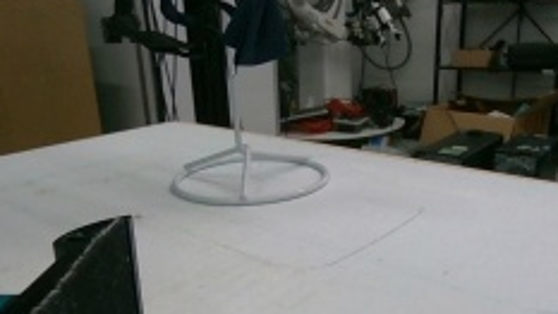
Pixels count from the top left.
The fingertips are 9cm off the work surface.
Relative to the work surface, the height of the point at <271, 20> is 13cm.
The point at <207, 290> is 0cm above the work surface.
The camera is 14cm above the work surface.
